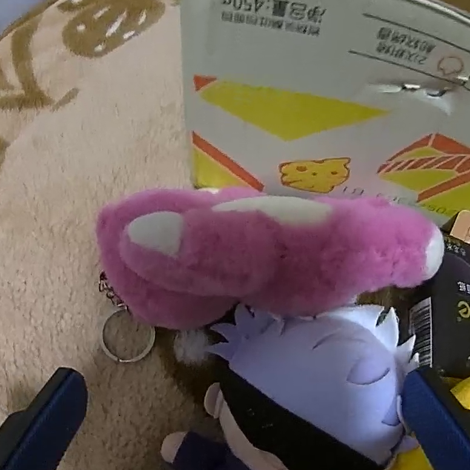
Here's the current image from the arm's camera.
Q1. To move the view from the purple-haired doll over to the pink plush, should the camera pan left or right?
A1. left

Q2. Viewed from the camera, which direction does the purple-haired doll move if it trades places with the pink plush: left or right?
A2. left

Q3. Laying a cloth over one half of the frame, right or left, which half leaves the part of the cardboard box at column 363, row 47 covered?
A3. right

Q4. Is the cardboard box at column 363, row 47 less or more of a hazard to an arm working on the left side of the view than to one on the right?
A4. less

